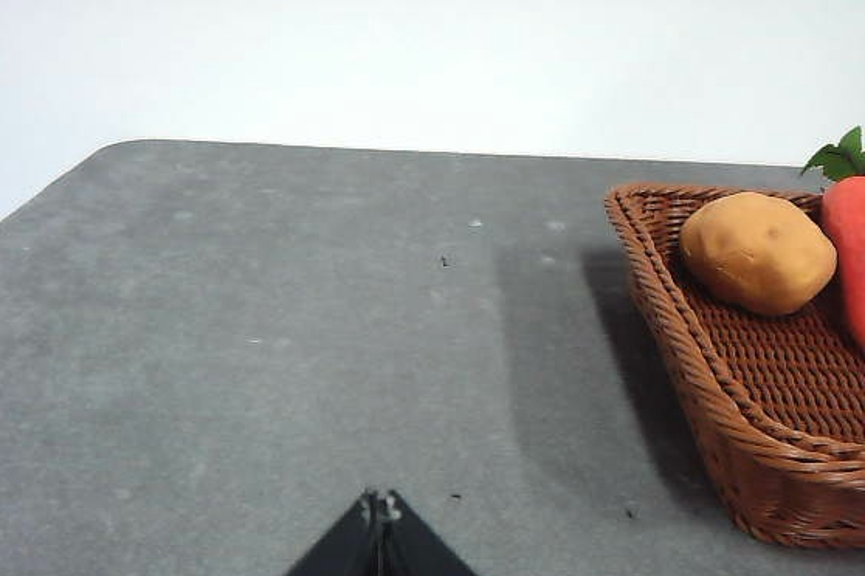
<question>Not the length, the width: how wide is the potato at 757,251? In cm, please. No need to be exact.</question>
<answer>8 cm</answer>
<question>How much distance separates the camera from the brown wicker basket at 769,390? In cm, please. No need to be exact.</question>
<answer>36 cm</answer>
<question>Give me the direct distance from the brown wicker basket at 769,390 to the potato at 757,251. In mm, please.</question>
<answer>86 mm</answer>
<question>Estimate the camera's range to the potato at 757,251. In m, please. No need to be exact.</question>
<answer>0.39 m</answer>
